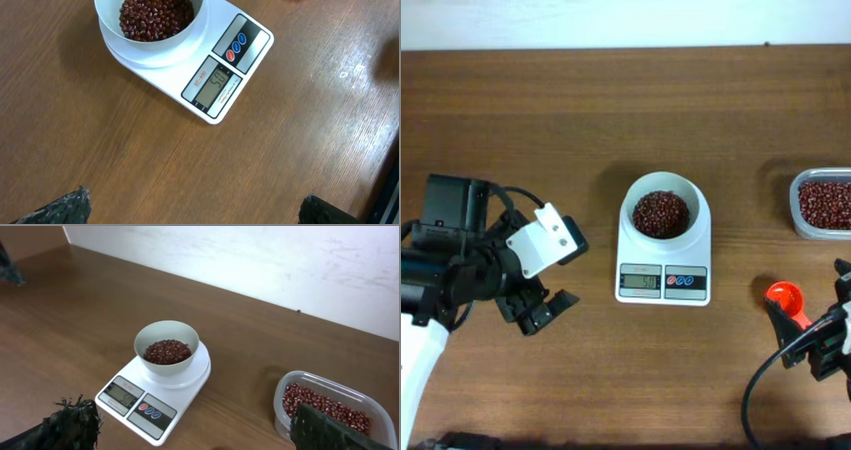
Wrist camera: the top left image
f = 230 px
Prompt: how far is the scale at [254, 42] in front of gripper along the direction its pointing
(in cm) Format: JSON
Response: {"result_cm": 25.5}

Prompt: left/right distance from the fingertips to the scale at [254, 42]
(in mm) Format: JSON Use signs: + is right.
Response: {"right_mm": 76}

